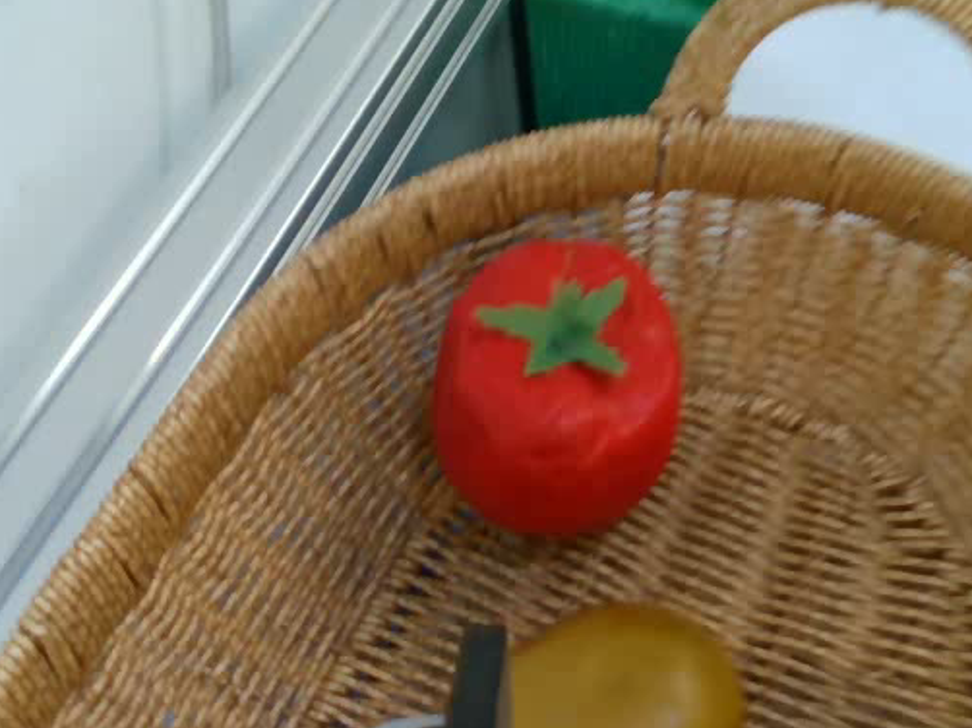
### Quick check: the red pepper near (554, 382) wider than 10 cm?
Nope

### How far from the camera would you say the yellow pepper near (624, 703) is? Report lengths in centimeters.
25.4

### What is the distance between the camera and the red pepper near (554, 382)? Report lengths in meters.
0.285

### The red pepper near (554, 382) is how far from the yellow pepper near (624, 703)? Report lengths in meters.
0.079

